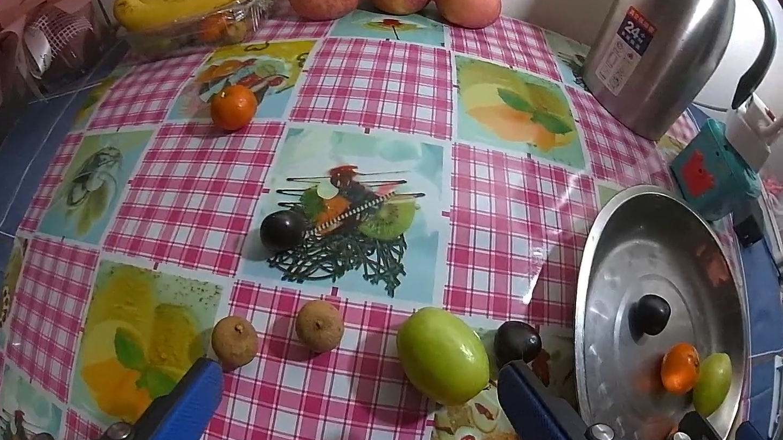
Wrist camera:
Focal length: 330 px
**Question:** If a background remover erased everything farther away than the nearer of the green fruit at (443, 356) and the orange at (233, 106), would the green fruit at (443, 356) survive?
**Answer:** yes

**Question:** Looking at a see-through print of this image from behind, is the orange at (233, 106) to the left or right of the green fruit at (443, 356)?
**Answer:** right

